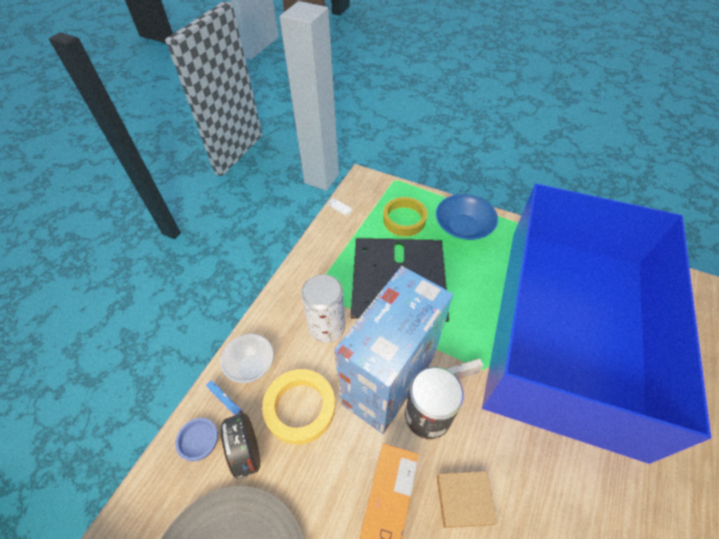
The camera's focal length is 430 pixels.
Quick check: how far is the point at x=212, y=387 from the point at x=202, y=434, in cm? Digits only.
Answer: 6.9
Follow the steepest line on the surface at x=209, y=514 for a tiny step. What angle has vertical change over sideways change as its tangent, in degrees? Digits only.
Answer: 20
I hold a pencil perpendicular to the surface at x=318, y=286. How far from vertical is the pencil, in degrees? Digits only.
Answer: 0
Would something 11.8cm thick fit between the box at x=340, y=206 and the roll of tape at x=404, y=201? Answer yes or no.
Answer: no
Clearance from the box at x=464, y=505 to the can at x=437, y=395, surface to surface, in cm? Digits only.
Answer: 5.1
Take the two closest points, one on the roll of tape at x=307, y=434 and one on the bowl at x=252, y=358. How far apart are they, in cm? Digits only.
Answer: 1.8
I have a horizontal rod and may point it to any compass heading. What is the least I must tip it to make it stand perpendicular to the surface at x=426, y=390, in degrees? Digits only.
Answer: 90
